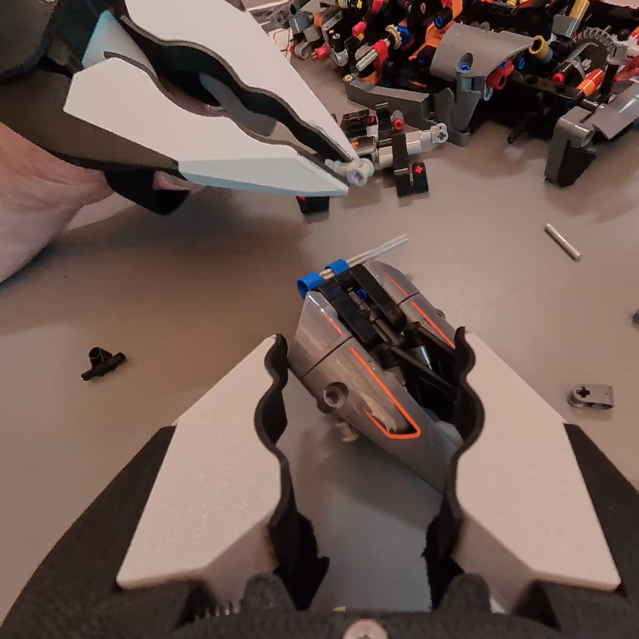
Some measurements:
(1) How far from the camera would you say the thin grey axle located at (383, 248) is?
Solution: 8.5 in
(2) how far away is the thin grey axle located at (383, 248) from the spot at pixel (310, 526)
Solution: 5.6 in
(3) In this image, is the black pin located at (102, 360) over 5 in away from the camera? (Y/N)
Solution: Y
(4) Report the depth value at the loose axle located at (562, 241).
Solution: 7.1 in
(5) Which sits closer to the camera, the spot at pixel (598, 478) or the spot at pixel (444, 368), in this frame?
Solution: the spot at pixel (598, 478)
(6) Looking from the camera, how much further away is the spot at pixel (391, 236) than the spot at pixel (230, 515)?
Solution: 6.0 in
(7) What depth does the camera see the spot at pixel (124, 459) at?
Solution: 7.8 in
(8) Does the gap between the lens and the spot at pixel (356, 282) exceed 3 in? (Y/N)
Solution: Y
